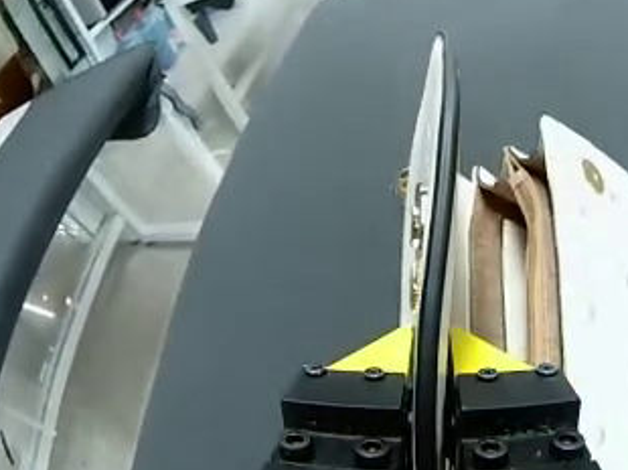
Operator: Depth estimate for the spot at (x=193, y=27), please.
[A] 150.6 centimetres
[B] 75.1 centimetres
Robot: A
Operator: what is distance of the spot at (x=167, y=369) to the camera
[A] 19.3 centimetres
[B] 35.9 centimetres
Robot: B
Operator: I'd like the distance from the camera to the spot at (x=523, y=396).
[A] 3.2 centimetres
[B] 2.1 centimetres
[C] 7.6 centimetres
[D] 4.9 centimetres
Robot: C
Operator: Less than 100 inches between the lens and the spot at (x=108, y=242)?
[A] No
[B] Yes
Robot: B
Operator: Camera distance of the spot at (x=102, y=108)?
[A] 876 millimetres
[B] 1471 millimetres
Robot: A
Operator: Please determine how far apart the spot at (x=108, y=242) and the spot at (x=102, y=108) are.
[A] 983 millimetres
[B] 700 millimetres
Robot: A
